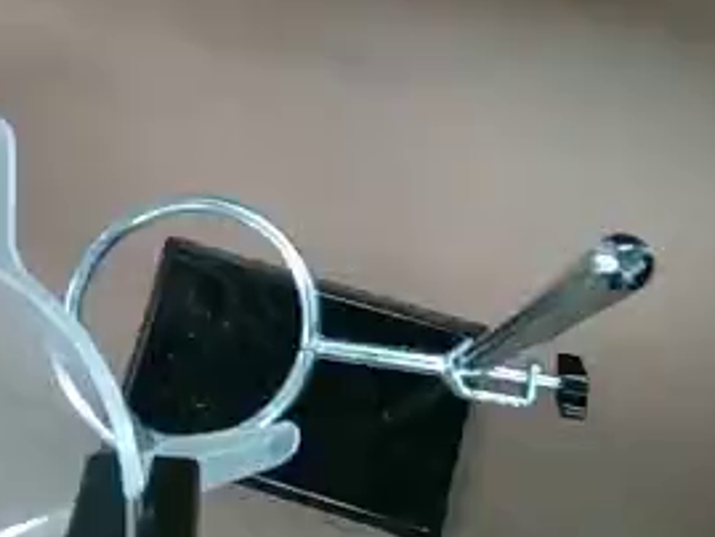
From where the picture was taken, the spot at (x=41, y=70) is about 67 cm away.
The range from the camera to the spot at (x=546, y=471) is 65 cm.
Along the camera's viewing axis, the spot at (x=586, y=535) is 65 cm out.
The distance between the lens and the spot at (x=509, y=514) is 64 cm.
